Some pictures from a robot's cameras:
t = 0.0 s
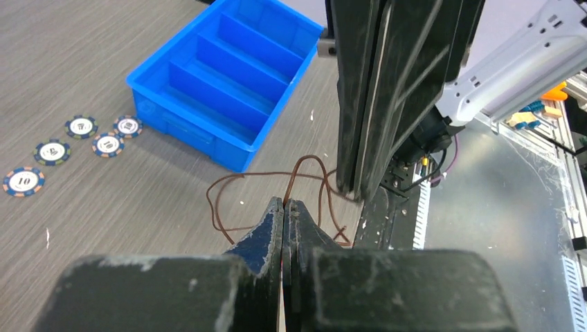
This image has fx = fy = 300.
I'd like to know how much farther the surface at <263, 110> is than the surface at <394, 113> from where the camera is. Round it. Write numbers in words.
forty-four centimetres
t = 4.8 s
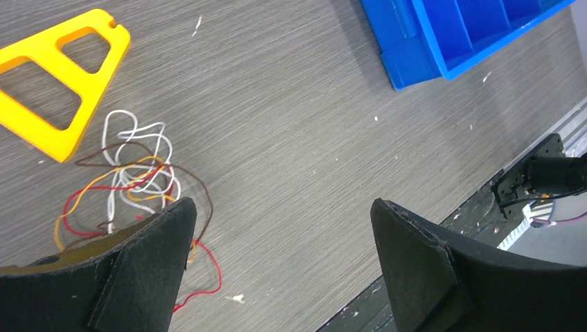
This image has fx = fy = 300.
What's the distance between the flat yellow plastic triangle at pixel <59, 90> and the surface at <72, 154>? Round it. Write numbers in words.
six centimetres
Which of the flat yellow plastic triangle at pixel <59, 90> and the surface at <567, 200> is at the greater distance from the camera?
the surface at <567, 200>
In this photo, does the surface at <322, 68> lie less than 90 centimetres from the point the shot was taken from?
yes
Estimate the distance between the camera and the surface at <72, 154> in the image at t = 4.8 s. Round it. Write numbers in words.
twenty-six centimetres
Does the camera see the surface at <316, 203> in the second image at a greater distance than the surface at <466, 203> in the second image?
no
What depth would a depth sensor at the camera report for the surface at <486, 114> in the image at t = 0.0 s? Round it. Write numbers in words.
eighty-one centimetres
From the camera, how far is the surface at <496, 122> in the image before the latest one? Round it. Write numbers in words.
eighty centimetres
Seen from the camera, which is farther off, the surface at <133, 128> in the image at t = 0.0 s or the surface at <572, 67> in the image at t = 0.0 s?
the surface at <572, 67> in the image at t = 0.0 s
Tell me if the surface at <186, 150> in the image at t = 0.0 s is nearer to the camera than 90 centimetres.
yes
